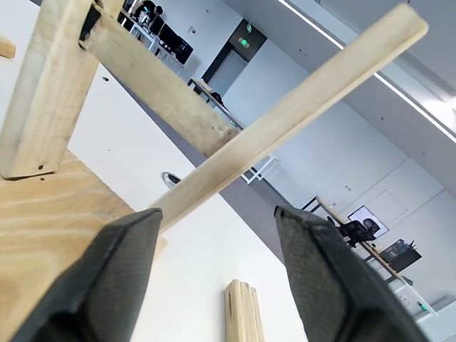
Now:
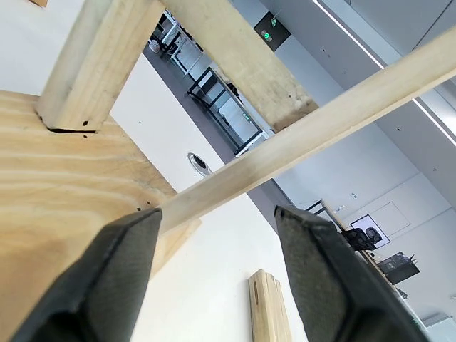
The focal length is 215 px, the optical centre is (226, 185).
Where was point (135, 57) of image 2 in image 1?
[81, 101]
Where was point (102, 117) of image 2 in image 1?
[57, 158]
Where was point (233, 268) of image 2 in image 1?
[208, 282]
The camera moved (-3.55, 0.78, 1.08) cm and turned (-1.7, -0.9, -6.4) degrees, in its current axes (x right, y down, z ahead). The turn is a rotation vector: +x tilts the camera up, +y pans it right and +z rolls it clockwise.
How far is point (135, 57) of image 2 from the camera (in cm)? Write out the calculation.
Match in image 1: (81, 101)
Lens distortion: small
Without the rotation = (81, 101) rotated by (1.7, 0.9, 6.4) degrees = (95, 79)
Shift in x = 95 - 135 = -40 px
Pixels from centre = 95 - 226 = -131 px
Depth = (focal length × move right - pixels from centre × move ahead) / shift = (215 × (-3.55) - (-131) × 1.08) / (-40) = (-763.25 - (-141.48)) / (-40) = -621.77 / (-40) = 15.5 cm
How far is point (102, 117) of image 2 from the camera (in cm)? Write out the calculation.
Match in image 1: (57, 158)
Lens distortion: small
Without the rotation = (57, 158) rotated by (1.7, 0.9, 6.4) degrees = (66, 133)
Shift in x = 66 - 102 = -36 px
Pixels from centre = 66 - 226 = -160 px
Depth = (focal length × move right - pixels from centre × move ahead) / shift = (215 × (-3.55) - (-160) × 1.08) / (-36) = (-763.25 - (-172.8)) / (-36) = -590.45 / (-36) = 16.4 cm
